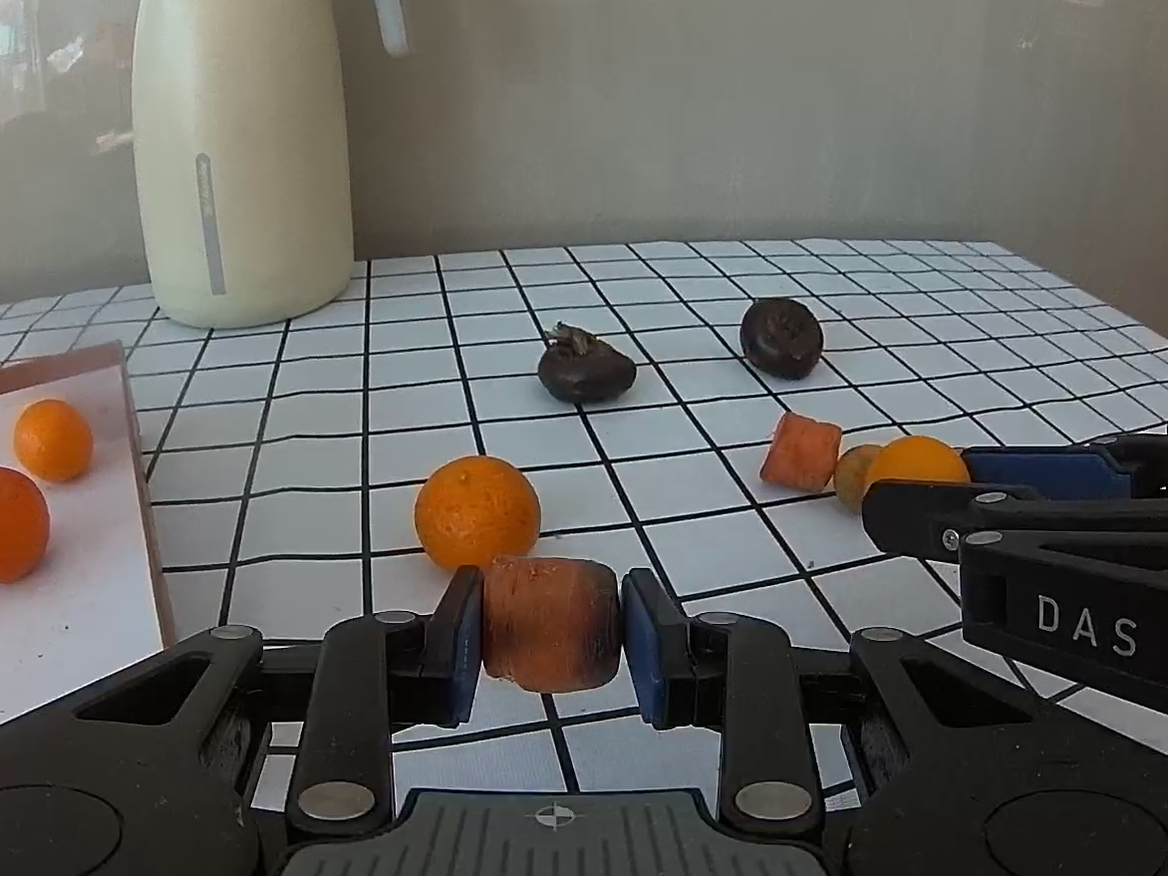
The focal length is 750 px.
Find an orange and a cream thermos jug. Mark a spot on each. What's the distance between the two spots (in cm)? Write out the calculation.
Orange: pixel (475, 511), depth ≈ 22.2 cm
Cream thermos jug: pixel (237, 102), depth ≈ 35.1 cm
Gap in the image plane ≈ 24.3 cm
Depth gap = 35.1 - 22.2 = 12.9 cm
Distance = √(gap in the image plane² + depth gap²) = √(24.3² + 12.9²) = 27.5 cm
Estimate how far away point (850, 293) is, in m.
0.480
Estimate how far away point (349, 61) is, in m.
0.475
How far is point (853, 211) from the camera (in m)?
0.611
